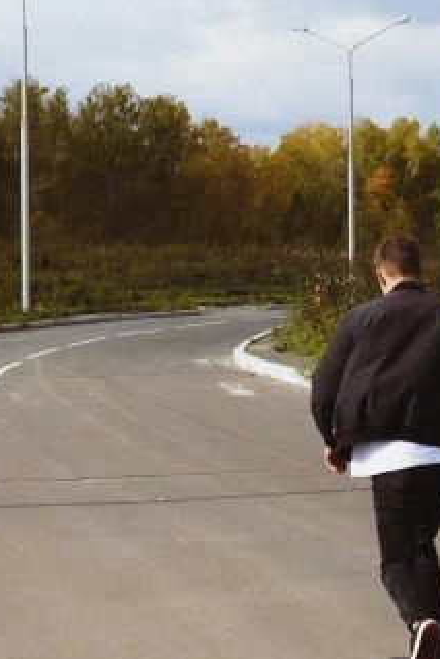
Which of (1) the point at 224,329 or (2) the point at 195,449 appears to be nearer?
(2) the point at 195,449

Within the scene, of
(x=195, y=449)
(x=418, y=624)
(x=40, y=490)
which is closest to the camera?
(x=418, y=624)

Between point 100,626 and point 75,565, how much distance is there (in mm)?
1811

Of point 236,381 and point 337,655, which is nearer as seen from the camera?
point 337,655

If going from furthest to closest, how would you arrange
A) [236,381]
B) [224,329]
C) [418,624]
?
[224,329] → [236,381] → [418,624]

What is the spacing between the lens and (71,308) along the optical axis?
53.4 metres

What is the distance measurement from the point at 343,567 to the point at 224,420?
31.8ft

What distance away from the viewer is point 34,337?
40.1 metres

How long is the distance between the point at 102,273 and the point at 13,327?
19404 millimetres

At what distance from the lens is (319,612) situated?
8.37 meters

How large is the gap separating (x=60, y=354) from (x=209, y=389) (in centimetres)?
926

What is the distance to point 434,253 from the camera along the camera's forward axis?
4429cm

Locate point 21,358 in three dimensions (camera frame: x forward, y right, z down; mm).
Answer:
(31680, -3464, 504)

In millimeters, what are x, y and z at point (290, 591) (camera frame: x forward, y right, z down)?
(8929, 346, 1290)

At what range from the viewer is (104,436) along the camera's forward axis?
690 inches

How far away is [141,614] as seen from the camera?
8.35 metres

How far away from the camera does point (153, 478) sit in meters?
14.1

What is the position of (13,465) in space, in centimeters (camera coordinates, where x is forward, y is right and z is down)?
(1497, -170, 112)

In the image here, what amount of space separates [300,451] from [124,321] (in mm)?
33534

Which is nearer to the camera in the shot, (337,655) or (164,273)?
(337,655)

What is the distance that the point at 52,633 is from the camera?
7954mm

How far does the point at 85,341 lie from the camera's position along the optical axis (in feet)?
123

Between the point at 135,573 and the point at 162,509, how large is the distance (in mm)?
2633
